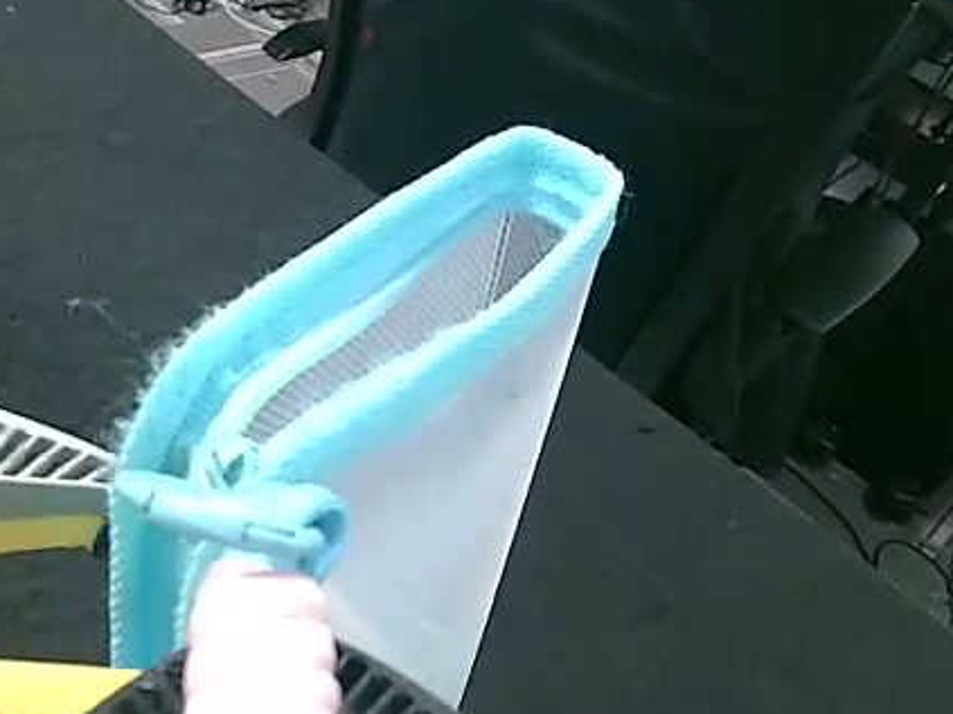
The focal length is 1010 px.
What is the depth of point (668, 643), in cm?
38.4
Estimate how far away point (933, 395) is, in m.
1.286
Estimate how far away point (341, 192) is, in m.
0.508
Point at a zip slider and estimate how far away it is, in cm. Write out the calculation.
Location: (291, 523)
Edge pixels: (117, 473), (340, 538)
Span in the image = √((340 - 117)² + (538 - 473)²) = 232 px
Real span ≈ 3.2 cm
Distance = focal length × real span / span in the image = 1010 × 3.2 / 232 = 13.9 cm
